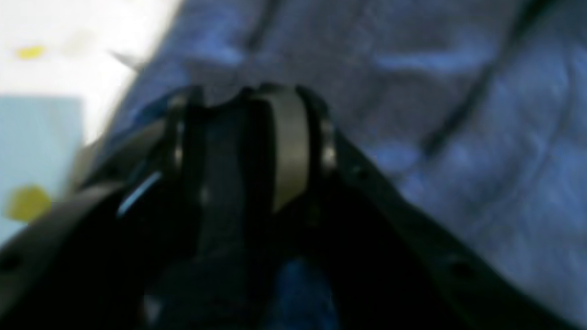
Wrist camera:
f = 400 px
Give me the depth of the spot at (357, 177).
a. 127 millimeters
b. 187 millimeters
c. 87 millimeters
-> c
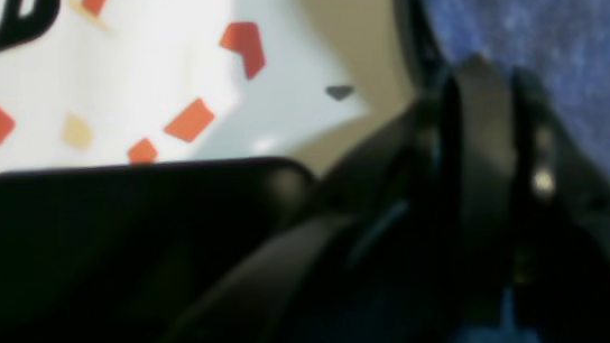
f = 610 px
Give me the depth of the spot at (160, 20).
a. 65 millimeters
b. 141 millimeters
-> b
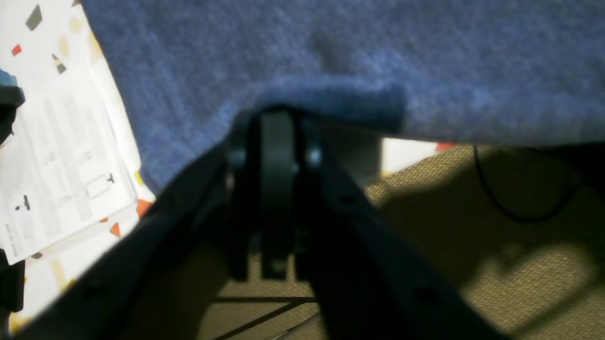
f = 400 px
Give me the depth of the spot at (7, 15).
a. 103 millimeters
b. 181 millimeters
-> b
